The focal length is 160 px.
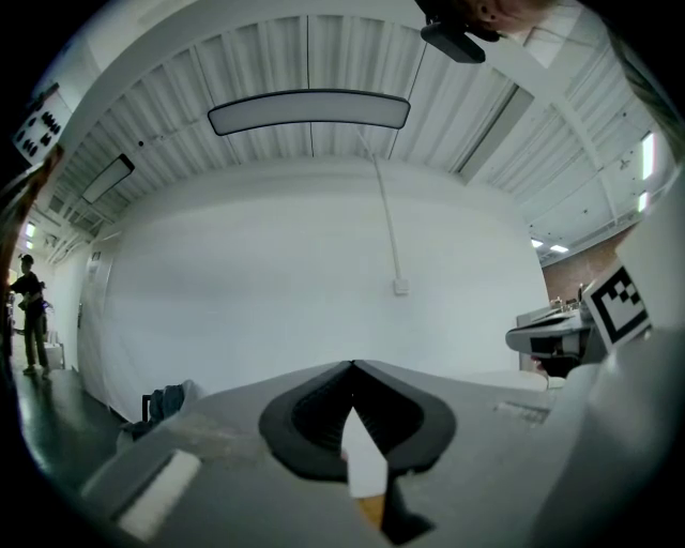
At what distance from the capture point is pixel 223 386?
27.45 inches

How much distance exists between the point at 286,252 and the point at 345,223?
427mm

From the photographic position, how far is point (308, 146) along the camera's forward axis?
1.133 metres

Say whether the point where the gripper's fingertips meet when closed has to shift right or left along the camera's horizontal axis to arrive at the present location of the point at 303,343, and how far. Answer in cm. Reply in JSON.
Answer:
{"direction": "left", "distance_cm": 23.1}

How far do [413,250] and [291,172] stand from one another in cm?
113.9

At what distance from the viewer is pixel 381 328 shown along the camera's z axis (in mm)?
869

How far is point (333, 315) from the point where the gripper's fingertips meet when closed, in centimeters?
78.0

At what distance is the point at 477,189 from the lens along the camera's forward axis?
1.322 meters

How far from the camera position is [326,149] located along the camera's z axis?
1175 mm

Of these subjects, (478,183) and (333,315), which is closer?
(333,315)

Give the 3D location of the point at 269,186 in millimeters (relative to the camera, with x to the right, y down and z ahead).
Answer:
(-594, -714, 1101)

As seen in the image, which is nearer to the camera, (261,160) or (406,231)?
(406,231)

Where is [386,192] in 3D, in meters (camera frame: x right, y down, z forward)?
(0.330, -0.672, 1.158)

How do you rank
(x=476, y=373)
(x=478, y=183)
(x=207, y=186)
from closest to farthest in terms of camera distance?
(x=476, y=373) < (x=207, y=186) < (x=478, y=183)

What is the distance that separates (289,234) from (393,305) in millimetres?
781

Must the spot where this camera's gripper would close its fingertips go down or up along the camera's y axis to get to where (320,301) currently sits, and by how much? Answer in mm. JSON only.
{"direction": "down", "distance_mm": 81}

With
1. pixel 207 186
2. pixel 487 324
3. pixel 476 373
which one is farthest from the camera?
pixel 207 186

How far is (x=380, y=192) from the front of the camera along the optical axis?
3.776ft

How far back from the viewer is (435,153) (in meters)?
1.165

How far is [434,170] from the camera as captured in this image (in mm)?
1314

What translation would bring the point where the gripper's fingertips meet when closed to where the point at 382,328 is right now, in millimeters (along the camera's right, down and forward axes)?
(204, 232, 759)

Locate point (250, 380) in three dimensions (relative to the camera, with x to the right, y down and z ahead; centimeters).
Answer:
(-52.1, 57.4, 73.0)

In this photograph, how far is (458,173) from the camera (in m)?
1.342

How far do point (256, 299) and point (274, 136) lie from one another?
4.229 ft

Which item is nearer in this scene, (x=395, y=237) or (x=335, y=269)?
(x=335, y=269)

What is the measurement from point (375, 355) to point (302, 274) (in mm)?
618

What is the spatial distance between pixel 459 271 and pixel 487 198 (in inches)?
44.47
